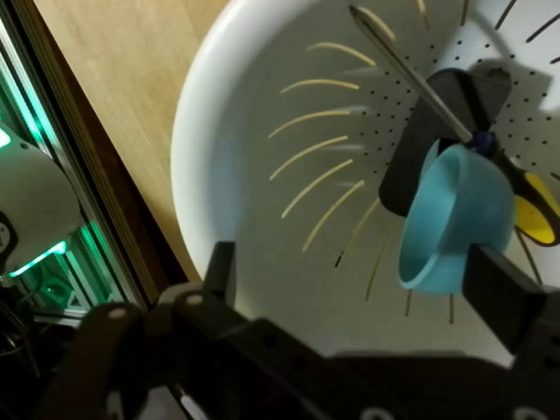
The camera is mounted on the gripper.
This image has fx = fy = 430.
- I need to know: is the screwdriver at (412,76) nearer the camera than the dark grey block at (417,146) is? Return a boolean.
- true
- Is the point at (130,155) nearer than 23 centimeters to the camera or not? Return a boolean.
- false
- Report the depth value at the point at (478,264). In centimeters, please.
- Estimated at 15.2 centimeters.
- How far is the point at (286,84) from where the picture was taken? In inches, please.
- That's 9.3 inches.
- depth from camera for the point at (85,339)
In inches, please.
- The point at (85,339) sits about 3.8 inches away.
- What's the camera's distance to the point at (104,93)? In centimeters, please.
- Around 39.7 centimeters.
